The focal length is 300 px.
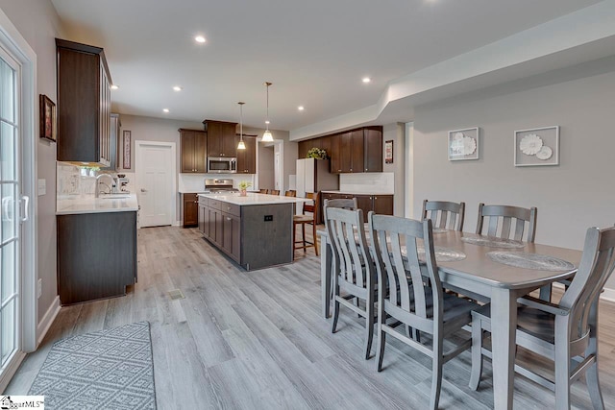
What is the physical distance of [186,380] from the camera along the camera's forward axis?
1.76 meters

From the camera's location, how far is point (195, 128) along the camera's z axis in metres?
7.56

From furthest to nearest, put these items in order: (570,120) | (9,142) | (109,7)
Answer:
(570,120), (109,7), (9,142)

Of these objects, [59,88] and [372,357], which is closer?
[372,357]

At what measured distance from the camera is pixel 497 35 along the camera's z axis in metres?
3.04

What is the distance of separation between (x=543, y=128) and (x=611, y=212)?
1081mm

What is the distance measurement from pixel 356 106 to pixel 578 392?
5.29 m

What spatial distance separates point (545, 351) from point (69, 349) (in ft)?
9.33

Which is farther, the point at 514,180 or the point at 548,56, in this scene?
the point at 514,180

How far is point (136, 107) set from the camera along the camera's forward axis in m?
6.05

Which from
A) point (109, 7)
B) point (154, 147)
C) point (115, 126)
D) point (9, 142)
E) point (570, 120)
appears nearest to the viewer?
point (9, 142)

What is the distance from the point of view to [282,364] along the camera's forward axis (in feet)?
6.31

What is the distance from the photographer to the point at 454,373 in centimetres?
184

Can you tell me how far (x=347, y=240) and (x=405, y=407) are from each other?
1.01 m

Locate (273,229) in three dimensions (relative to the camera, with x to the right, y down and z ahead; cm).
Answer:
(-46, 33, 405)

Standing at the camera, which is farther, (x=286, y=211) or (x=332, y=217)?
(x=286, y=211)

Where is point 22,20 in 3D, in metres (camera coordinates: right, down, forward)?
(-1.78, -1.15, 1.87)

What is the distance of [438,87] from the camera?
12.6 feet

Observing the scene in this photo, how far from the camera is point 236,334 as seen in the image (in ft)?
7.54

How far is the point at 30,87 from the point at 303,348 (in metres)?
2.53

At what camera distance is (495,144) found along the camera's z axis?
12.5ft

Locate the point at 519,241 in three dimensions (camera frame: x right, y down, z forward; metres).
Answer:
(1.55, 0.27, 2.18)

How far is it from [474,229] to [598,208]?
52.2 inches
